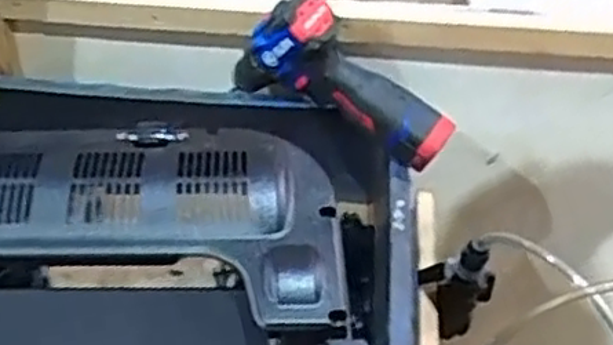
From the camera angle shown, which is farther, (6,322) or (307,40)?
(307,40)

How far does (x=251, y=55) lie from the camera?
846 mm

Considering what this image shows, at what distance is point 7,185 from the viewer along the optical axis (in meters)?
0.554

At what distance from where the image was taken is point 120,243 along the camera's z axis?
0.542 m

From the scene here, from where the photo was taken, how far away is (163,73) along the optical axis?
3.158 feet

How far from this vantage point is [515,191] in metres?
1.059

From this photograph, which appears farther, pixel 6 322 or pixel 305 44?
pixel 305 44

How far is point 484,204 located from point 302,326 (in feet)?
1.922

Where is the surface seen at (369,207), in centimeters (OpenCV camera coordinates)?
(6.8, 3.8, 98.6)

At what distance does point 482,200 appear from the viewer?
41.39 inches

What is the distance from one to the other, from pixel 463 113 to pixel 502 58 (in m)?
0.099

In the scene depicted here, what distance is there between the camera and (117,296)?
0.544m

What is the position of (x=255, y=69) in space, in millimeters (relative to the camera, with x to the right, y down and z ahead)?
(-51, -101, 859)

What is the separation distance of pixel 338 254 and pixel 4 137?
0.802 ft

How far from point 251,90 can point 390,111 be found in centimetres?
15.9

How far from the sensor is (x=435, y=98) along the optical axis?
3.153 ft

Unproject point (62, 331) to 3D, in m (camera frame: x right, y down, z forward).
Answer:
(-0.146, 0.095, 0.515)

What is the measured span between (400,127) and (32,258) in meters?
0.385

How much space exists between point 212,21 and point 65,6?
0.155 metres

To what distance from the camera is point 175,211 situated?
1.843 ft
